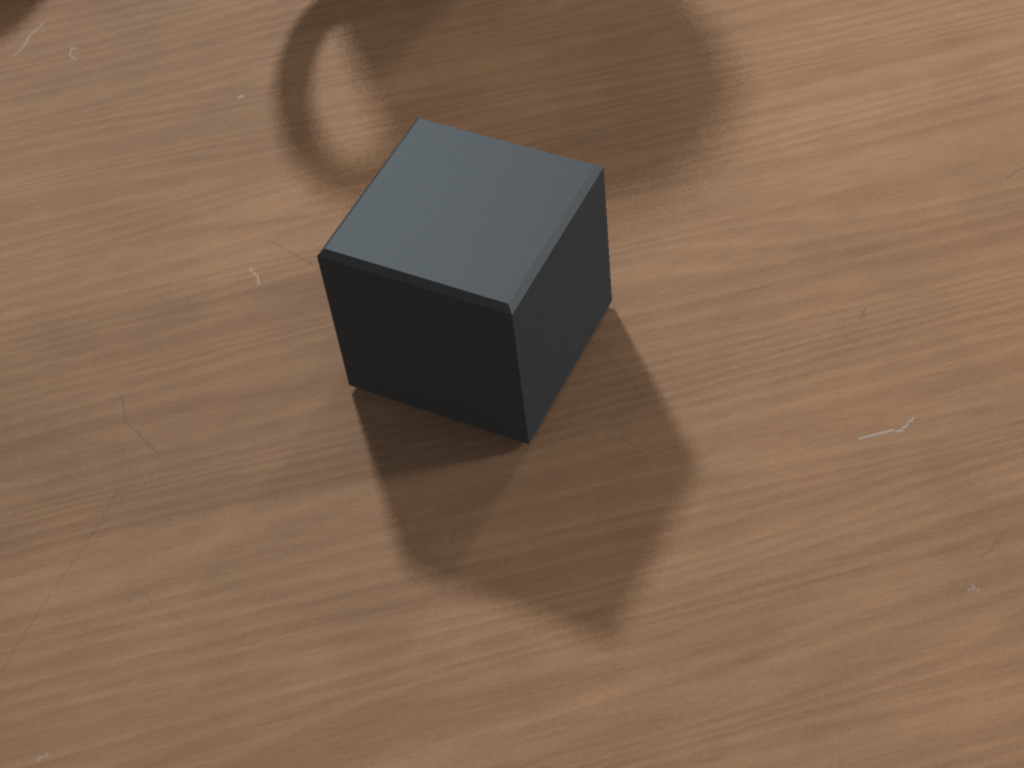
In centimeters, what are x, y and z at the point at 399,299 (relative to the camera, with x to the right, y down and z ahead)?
(-2.5, -1.9, 38.4)

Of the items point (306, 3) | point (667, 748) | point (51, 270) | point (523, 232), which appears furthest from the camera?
point (306, 3)

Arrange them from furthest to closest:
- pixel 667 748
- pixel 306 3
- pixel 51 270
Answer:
pixel 306 3 → pixel 51 270 → pixel 667 748

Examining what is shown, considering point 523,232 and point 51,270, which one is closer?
point 523,232

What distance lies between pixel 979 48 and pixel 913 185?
0.057m

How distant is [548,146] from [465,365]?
10.0 centimetres

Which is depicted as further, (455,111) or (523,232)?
(455,111)

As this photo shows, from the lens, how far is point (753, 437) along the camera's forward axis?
0.401m

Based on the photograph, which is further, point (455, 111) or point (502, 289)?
point (455, 111)

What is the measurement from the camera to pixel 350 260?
382 mm

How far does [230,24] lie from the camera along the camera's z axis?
51.4 cm

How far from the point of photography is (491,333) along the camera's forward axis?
37.8cm

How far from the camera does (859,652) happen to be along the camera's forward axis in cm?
36.4

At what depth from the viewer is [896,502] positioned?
38.7 centimetres

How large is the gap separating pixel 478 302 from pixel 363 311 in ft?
0.112

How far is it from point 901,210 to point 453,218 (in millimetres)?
125

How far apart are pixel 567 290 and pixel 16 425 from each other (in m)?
0.138

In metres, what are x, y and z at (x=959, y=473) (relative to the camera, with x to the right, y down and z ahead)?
(0.100, 0.020, 0.390)

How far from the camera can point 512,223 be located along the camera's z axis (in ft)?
1.261

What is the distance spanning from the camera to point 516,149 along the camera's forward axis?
0.399 meters

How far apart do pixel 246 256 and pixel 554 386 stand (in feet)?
0.316

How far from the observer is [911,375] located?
409 millimetres

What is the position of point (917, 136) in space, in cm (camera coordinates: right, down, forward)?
(10.6, -6.5, 45.9)
